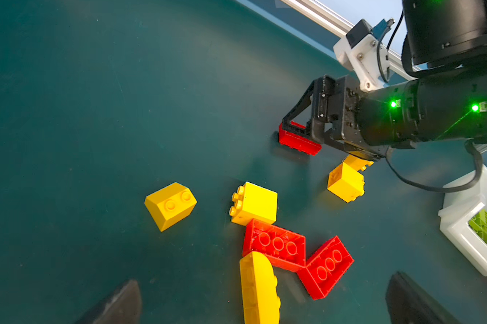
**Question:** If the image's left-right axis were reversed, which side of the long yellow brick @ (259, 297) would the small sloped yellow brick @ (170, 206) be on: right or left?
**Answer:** Right.

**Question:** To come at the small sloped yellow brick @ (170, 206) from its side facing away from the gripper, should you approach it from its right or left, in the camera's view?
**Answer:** Left.

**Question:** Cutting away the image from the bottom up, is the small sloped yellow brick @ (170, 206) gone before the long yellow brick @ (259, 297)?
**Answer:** No.

